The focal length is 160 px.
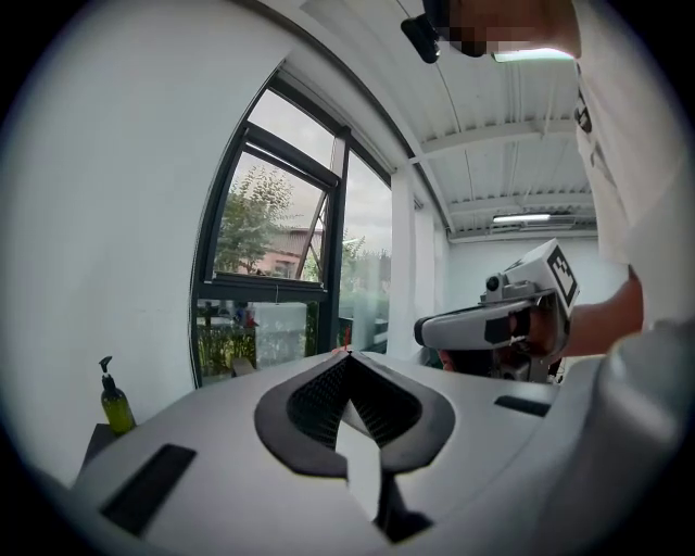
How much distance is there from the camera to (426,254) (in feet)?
8.104

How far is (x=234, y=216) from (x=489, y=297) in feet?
3.204

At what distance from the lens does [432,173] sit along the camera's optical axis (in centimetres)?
191.8

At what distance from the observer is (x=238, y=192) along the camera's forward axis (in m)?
0.713

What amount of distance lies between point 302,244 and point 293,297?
1.134 feet

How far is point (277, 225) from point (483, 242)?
14.736ft

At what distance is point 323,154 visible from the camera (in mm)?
1196

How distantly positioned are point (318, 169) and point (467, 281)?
404.6 cm

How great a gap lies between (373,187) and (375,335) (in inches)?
68.29

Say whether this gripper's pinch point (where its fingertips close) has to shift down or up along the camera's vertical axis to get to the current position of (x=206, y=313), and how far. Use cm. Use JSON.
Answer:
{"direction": "down", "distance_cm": 15.6}

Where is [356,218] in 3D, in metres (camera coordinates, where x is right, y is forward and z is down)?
(0.074, 1.546, -0.527)

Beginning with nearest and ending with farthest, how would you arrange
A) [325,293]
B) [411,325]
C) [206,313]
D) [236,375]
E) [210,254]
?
[236,375] < [210,254] < [206,313] < [325,293] < [411,325]

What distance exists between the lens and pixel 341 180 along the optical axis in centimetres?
115.3

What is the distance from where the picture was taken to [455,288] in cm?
361.3

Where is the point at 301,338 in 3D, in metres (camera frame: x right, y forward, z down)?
(-0.337, 1.085, 0.463)

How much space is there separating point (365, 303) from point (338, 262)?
724 millimetres

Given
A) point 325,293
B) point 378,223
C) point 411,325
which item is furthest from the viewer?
point 378,223

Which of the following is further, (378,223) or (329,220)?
(378,223)

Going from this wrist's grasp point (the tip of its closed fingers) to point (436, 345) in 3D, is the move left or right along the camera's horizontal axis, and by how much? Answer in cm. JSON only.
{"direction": "right", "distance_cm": 5.5}

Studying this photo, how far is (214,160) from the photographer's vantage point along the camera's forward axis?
16.84 inches

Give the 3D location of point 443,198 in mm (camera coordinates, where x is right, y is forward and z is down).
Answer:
(1652, 2488, -1309)

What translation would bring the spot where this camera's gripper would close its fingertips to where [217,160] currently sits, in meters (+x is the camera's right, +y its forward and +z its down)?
(-0.501, 0.331, -0.477)

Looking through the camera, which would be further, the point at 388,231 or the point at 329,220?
the point at 388,231

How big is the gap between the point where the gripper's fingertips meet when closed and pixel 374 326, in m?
1.805

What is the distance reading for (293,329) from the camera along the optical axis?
104.6cm

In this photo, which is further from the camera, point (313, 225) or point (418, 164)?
point (418, 164)

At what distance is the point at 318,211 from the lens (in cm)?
112.1
